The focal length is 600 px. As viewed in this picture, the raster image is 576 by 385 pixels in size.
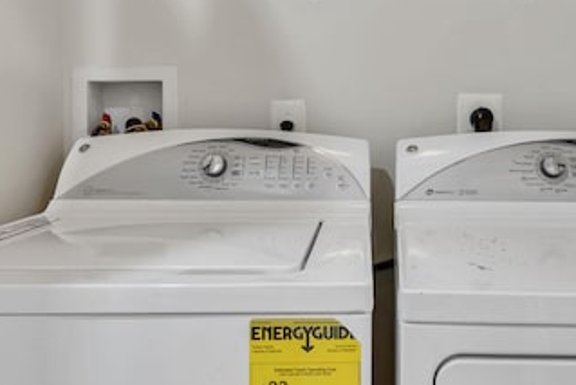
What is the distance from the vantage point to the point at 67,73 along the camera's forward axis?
166cm

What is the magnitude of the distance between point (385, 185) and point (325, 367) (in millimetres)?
862

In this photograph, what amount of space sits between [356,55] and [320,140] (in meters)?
0.29

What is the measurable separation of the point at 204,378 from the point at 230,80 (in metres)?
0.97

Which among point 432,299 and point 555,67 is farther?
point 555,67

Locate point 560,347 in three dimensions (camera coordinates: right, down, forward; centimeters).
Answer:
(34, 19, 73)

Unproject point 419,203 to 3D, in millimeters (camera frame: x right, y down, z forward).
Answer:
(294, 24, 1323)

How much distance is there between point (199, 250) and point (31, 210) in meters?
0.74

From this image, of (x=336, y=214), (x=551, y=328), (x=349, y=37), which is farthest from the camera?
(x=349, y=37)

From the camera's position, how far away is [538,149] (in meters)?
1.32

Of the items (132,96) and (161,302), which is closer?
(161,302)

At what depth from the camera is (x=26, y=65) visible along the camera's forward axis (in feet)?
4.87

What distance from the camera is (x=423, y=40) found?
154 cm

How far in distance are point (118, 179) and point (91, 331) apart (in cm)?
66

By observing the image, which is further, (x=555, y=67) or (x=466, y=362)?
(x=555, y=67)

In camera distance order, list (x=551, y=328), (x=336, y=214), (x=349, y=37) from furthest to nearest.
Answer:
(x=349, y=37) → (x=336, y=214) → (x=551, y=328)

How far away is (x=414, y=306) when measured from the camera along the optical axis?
753mm

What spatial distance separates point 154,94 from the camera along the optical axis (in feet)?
5.51

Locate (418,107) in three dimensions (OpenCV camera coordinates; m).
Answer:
(0.35, -0.23, 1.56)

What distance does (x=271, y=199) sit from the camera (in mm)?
1356

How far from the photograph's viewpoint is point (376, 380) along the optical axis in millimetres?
1508

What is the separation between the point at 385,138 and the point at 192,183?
519 mm

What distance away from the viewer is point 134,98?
169 centimetres
